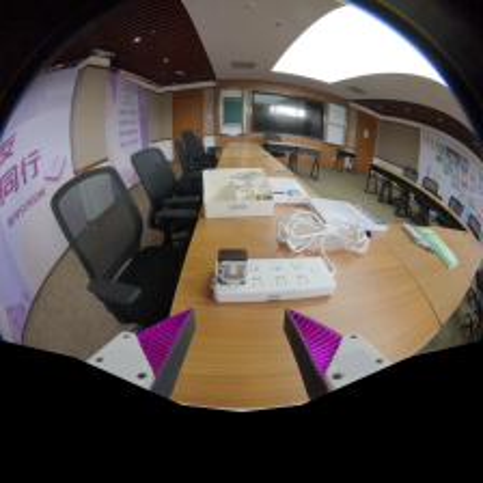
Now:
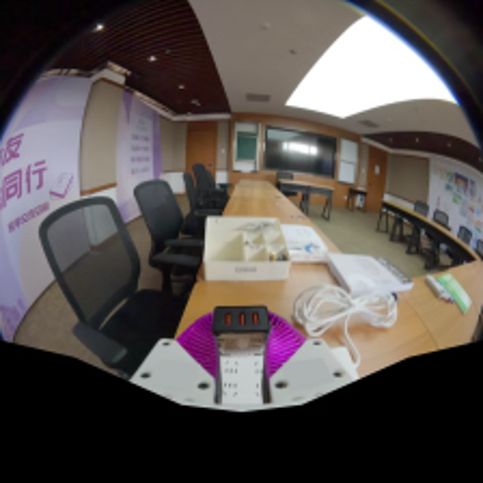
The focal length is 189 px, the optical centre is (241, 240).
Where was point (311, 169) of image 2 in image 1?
[299, 131]
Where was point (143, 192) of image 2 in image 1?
[139, 160]
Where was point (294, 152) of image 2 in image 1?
[281, 115]
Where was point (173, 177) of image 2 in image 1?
[162, 146]
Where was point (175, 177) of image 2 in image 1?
[164, 145]
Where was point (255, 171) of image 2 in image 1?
[242, 134]
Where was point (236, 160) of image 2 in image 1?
[223, 124]
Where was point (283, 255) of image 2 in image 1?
[268, 195]
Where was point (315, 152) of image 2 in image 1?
[303, 114]
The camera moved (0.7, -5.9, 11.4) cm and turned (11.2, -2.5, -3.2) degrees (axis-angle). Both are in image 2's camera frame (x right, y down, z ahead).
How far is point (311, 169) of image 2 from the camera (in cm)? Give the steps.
In image 1: (299, 131)
Lens distortion: too large to triangulate
Estimated depth ≈ 517.7 cm
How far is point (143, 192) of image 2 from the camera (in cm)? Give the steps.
In image 1: (139, 160)
Lens distortion: too large to triangulate
Estimated depth ≈ 104.5 cm
